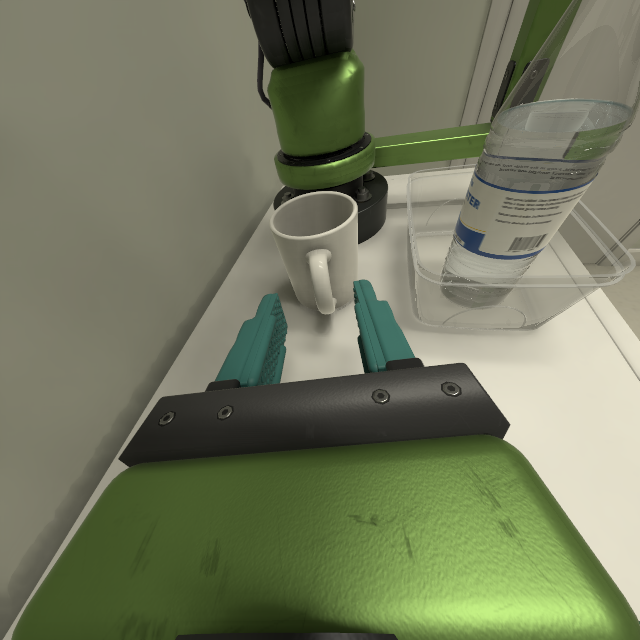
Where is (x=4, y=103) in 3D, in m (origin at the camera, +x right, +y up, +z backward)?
(-0.194, 0.133, -0.139)

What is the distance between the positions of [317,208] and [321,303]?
4.48 inches

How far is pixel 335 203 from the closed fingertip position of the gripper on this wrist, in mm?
128

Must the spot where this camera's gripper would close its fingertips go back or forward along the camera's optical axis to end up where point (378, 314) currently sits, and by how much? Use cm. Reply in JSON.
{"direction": "back", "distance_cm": 4.7}

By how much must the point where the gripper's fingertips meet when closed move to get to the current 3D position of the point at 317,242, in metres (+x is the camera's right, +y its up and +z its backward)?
(-0.001, 0.052, -0.027)

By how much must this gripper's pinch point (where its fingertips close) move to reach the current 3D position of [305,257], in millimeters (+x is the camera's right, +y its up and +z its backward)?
(-11, 43, -38)

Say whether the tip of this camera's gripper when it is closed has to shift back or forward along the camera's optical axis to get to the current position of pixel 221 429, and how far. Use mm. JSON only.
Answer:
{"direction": "back", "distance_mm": 94}

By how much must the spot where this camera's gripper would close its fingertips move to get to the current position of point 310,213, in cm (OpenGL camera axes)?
(-0.9, 10.2, -8.4)

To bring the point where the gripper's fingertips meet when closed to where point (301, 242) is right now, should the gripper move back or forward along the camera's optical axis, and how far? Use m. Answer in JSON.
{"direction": "forward", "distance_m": 0.028}

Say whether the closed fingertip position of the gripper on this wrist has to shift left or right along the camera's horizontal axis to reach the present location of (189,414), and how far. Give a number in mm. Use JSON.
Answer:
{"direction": "left", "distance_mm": 37}

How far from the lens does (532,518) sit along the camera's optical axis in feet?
0.118

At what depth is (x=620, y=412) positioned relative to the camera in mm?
156

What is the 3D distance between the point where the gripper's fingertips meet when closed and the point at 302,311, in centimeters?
10.8

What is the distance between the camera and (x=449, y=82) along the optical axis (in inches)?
31.03

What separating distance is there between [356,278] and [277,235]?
0.095 meters

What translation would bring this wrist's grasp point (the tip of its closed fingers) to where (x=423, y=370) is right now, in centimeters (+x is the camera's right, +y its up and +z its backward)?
(3.0, -2.4, 8.9)

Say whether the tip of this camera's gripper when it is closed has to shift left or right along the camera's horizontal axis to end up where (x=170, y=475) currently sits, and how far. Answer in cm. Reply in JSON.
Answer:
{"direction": "left", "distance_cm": 3.3}

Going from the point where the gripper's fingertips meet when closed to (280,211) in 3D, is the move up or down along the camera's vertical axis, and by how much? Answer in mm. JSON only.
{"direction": "up", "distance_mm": 94}

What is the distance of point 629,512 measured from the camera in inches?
5.04
